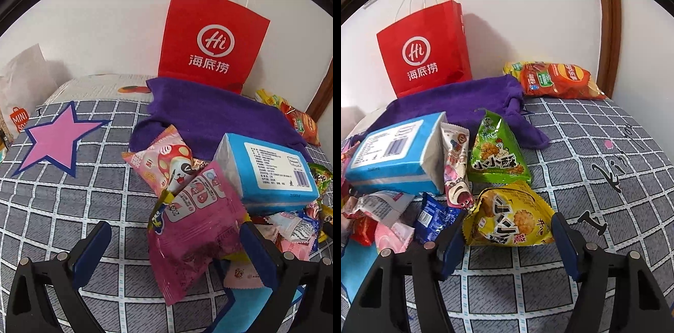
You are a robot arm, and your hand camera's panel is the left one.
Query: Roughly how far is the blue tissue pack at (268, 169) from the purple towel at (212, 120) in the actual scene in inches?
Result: approx. 6.5 inches
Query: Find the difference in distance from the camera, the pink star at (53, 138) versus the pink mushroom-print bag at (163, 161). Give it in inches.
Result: approx. 2.5 inches
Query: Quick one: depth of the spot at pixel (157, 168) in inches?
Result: approx. 6.1 inches
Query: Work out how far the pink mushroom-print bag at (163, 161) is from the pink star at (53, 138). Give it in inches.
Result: approx. 8.0 inches
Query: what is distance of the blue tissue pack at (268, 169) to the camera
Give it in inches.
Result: approx. 5.9 inches
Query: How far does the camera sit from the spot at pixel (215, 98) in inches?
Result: approx. 13.4 inches
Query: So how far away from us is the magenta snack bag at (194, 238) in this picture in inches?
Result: approx. 3.8 inches
